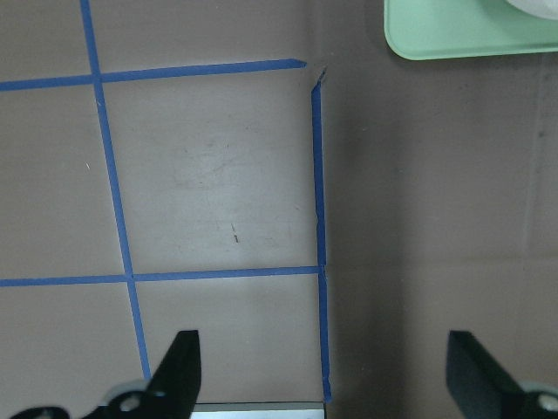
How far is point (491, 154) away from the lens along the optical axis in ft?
1.481

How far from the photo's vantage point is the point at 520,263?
485 millimetres

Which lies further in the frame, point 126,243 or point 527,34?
point 126,243

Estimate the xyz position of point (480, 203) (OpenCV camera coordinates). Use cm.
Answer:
(22.3, -0.5, 46.7)

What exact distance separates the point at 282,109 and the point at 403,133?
136 millimetres

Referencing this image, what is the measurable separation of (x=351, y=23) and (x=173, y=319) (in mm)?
407

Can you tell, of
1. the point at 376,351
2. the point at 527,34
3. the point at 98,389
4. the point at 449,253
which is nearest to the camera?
the point at 527,34

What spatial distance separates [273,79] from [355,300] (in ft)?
0.916

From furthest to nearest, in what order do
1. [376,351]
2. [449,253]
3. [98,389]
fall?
[98,389]
[376,351]
[449,253]

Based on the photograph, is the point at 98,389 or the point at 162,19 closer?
the point at 162,19

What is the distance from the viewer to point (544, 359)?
1.699 ft

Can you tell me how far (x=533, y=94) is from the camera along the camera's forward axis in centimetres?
43.3

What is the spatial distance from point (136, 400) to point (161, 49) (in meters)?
0.409

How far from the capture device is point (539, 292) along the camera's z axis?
0.494 m

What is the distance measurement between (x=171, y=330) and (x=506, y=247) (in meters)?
0.425

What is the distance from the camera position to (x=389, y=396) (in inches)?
21.27

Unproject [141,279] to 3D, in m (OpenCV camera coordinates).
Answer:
(-0.181, 0.089, 0.509)

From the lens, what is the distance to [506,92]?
0.433 meters

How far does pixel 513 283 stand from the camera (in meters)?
0.492

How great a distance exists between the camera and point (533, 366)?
521mm

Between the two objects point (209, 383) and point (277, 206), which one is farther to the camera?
point (209, 383)

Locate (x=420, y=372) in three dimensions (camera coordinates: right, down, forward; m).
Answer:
(0.174, 0.213, 0.529)

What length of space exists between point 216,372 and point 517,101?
48.7 cm
